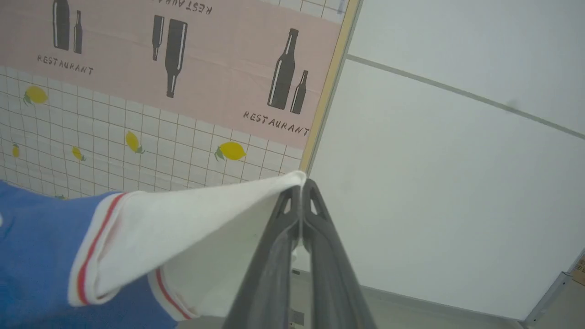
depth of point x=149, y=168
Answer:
approx. 52.3 cm
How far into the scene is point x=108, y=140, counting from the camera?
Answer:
approx. 50.8 cm
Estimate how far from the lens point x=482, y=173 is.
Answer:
approx. 58.7 cm
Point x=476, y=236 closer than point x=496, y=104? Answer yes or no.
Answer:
no
